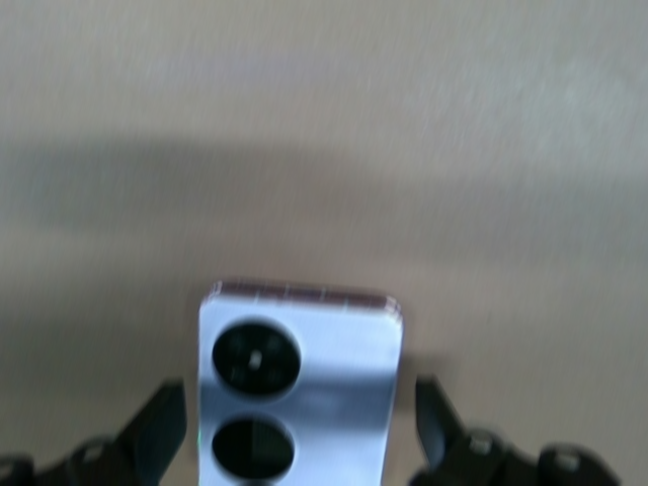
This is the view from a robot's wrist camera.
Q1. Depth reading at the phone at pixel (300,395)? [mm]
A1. Roughly 140 mm

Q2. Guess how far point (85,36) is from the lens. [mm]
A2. Roughly 130 mm

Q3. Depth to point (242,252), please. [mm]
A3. Roughly 146 mm

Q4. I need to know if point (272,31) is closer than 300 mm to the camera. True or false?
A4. True

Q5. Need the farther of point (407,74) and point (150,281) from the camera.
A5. Point (150,281)

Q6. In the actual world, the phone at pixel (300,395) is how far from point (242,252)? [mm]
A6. Roughly 56 mm

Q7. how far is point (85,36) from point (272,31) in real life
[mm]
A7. Roughly 63 mm

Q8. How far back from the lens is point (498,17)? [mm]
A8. Roughly 124 mm

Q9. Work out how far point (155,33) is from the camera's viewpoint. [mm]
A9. Roughly 129 mm

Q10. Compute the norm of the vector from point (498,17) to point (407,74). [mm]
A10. Roughly 33 mm

